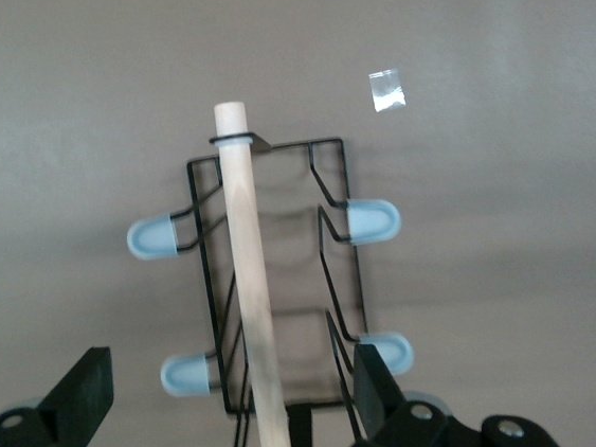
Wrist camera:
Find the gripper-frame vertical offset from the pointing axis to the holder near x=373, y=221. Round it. 0.05 meters up
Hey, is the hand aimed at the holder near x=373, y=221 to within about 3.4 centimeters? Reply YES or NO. NO
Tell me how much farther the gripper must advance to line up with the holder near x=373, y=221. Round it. 0.04 meters
